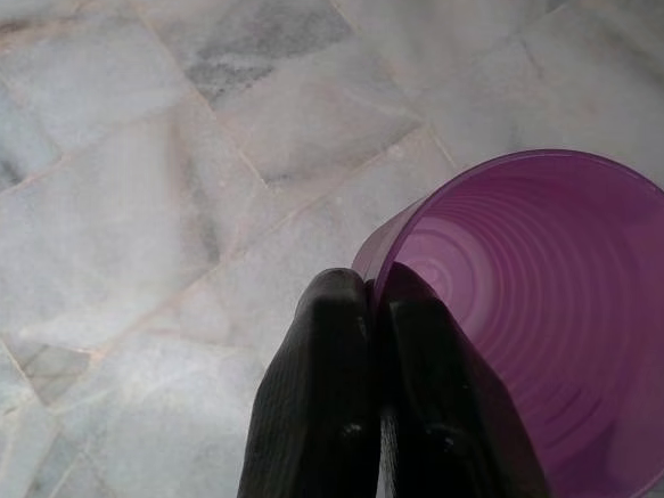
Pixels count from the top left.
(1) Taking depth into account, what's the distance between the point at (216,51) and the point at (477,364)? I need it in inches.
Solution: approx. 31.1 in
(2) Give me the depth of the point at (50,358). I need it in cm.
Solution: approx. 70.6 cm
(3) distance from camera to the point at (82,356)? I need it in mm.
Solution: approx. 703 mm
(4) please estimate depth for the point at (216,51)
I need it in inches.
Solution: approx. 29.4 in
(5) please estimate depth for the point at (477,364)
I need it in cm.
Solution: approx. 6.4 cm
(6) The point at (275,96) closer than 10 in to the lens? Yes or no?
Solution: no
